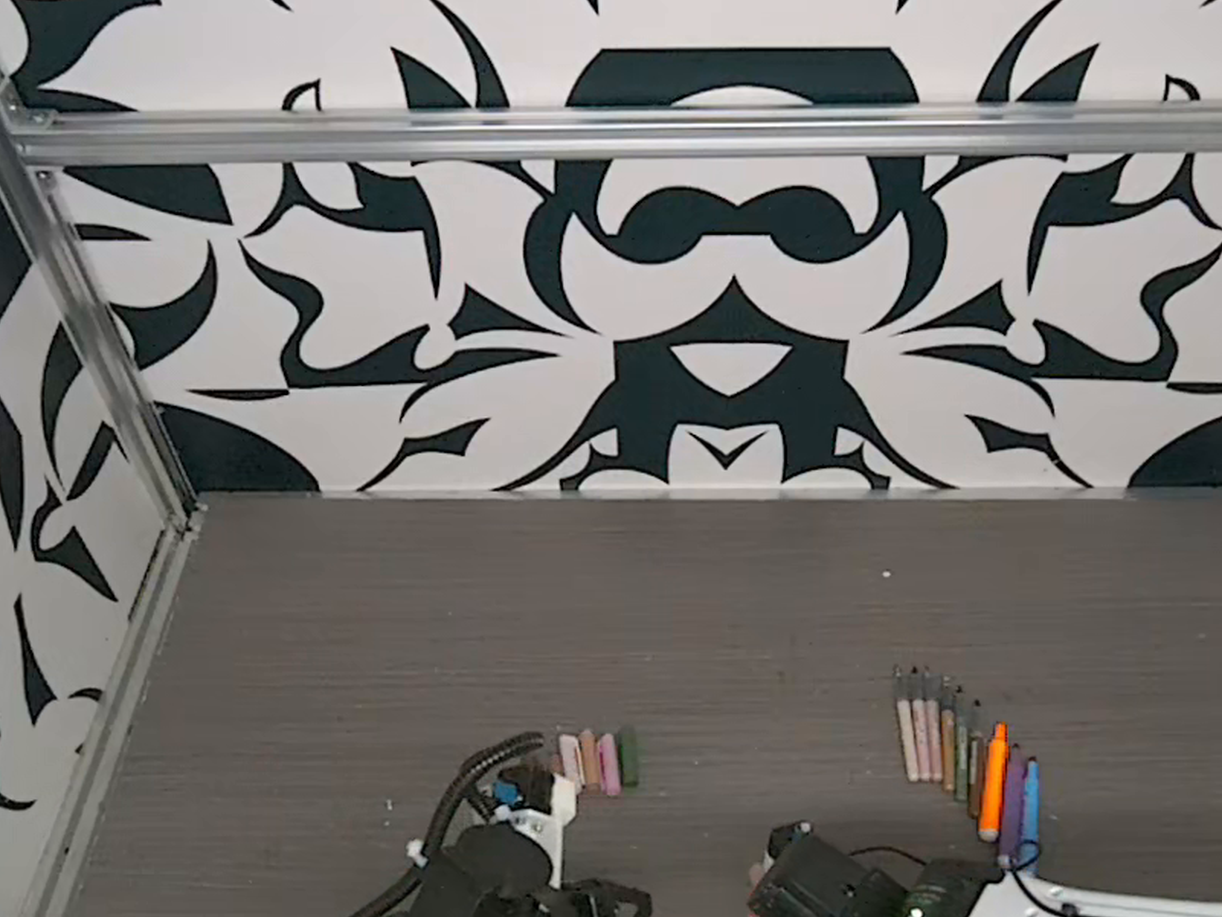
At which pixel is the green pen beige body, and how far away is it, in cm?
(903, 685), 107.9 cm
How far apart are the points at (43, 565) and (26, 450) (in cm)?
10.4
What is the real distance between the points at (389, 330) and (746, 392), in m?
0.36
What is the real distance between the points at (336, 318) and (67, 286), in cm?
23.2
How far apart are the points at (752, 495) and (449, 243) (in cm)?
40.3
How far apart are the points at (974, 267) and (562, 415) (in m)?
0.43
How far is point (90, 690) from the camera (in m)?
1.12
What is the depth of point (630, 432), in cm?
121.8
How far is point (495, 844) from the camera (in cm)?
64.1
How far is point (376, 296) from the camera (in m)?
1.09
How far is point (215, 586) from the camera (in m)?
1.20
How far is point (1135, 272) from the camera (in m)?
1.08
